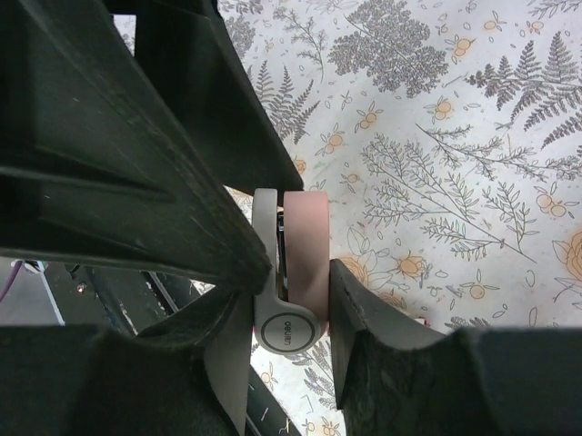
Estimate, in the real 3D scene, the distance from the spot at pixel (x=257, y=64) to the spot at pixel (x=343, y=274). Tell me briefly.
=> Approximately 34.5 cm.
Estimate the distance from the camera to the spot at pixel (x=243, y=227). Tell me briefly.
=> The spot at pixel (x=243, y=227) sits about 9.3 cm away.
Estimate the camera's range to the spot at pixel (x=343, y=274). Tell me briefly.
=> Its depth is about 12.0 cm.
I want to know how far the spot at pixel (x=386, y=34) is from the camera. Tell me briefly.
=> Around 33.5 cm.
